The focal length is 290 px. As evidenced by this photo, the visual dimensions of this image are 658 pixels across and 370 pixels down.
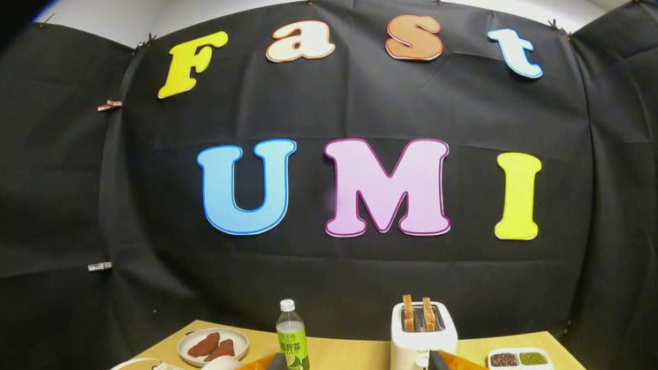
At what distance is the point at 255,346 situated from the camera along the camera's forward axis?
632 mm

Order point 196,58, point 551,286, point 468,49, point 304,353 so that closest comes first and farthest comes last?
point 304,353 → point 551,286 → point 468,49 → point 196,58

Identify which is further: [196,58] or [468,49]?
[196,58]

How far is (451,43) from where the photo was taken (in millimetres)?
796

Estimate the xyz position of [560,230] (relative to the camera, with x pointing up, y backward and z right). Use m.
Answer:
(-0.123, -0.689, 0.723)

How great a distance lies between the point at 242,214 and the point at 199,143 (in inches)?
12.16

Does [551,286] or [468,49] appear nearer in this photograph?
[551,286]

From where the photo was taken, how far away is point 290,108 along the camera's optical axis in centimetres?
82.4

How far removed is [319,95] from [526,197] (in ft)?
2.293

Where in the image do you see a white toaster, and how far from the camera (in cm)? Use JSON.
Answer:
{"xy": [414, 356], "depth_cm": 37.6}

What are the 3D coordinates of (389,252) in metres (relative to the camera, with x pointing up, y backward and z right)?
(-0.204, -0.741, 0.162)

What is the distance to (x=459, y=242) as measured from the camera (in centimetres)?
72.3

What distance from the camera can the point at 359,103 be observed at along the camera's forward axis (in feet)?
2.624

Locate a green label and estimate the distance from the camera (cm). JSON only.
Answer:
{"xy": [292, 340], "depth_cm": 48.6}

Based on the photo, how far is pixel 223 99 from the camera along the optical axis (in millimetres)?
866

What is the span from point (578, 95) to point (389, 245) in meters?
0.970

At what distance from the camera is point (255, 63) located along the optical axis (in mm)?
860

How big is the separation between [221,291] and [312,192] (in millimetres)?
447

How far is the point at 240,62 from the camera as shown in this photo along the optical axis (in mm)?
873
